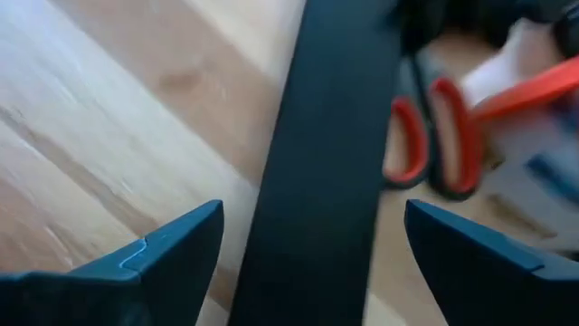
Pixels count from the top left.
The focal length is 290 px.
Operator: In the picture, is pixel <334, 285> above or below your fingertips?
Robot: below
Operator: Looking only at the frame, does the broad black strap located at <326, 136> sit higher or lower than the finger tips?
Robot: higher
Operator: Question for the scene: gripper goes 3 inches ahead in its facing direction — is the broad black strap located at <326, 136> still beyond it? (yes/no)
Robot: no
